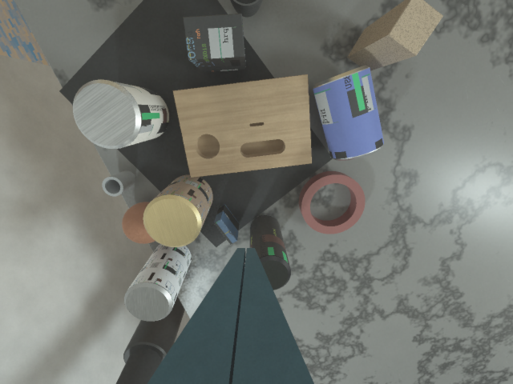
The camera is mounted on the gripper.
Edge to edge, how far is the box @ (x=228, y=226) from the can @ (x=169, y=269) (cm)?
9.0 centimeters.
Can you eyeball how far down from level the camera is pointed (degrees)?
72 deg.
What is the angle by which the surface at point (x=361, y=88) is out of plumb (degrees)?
73 deg.
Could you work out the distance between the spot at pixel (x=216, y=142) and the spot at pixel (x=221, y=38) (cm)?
13.8 centimeters.
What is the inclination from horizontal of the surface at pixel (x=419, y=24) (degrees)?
0 deg.
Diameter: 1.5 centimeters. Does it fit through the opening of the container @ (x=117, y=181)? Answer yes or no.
Yes.
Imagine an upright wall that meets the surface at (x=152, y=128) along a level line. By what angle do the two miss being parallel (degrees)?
0 deg.
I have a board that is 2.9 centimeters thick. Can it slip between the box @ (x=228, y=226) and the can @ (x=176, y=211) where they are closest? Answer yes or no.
No.
